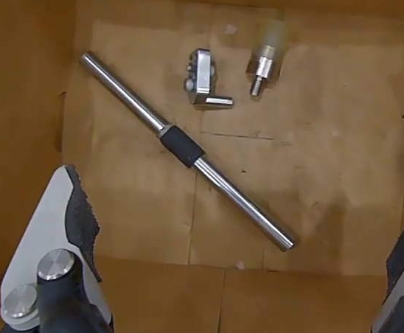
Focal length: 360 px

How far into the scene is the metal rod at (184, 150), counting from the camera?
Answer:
0.282 m
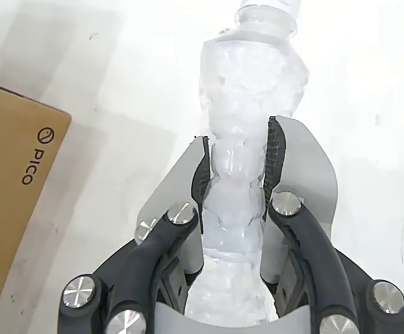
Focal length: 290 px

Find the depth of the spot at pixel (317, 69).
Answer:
0.222 m
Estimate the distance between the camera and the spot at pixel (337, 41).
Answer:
0.217 m
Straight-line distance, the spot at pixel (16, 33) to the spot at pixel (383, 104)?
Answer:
0.485 m
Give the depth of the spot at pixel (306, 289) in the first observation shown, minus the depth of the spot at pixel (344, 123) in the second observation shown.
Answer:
0.051 m
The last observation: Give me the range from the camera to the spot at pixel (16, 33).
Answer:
0.433 m
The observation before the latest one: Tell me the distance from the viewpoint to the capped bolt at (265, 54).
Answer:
0.265 m
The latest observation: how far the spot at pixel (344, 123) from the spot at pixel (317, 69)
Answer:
0.051 m
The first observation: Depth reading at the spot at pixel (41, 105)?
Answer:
0.269 m
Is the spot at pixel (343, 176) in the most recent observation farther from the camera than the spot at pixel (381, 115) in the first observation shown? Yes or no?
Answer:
no
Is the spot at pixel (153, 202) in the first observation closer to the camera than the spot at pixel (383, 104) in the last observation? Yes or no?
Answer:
no
